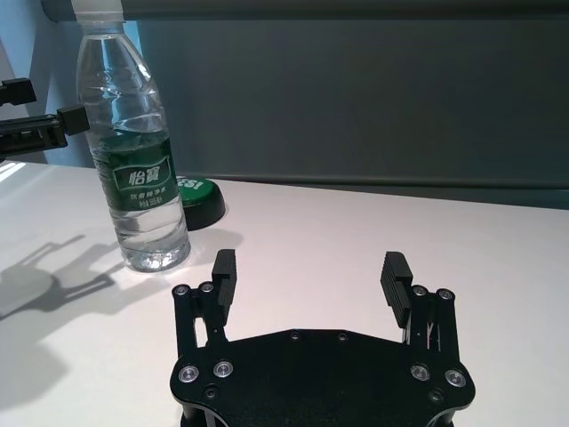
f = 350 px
(1) Need the farther of point (35,378) and point (521,325) from the camera.
Solution: Point (521,325)
(2) Need the farther of point (56,223) and point (491,62) from the camera.
Solution: Point (491,62)
(3) Need the farther of point (482,393) and point (195,358) from the camera.
Solution: Point (482,393)
